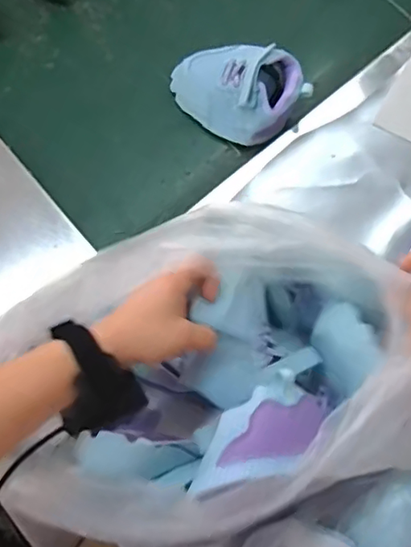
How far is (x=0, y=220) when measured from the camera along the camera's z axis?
634 mm

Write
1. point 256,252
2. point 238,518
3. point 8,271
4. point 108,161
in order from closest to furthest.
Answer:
point 238,518
point 256,252
point 8,271
point 108,161

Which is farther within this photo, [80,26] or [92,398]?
[80,26]

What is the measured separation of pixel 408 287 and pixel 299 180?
0.756 ft

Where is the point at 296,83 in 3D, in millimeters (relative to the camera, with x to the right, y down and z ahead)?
(106, -225, 658)

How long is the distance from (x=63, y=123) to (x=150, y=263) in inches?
13.33

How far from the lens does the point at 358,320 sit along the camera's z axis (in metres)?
0.472

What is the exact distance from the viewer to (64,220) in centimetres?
64.3

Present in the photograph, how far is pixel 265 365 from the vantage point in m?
0.487

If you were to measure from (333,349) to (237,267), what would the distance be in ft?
0.373

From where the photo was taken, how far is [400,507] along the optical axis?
446 mm

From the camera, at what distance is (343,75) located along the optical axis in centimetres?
73.0

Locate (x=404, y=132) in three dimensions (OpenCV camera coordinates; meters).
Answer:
(0.243, -0.174, 0.697)

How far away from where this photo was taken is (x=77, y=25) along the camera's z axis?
2.455ft

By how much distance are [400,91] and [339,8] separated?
6.40 inches

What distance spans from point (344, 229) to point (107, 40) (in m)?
0.411

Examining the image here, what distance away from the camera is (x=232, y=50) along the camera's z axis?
2.278 feet

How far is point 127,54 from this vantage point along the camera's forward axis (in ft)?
2.426

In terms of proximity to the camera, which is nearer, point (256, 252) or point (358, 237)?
point (256, 252)

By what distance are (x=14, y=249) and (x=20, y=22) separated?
33.1 centimetres

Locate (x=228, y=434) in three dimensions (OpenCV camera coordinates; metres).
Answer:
(0.016, 0.117, 0.405)

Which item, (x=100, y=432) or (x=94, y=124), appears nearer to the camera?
(x=100, y=432)

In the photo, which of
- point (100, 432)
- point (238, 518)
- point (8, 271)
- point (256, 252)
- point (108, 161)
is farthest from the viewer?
point (108, 161)
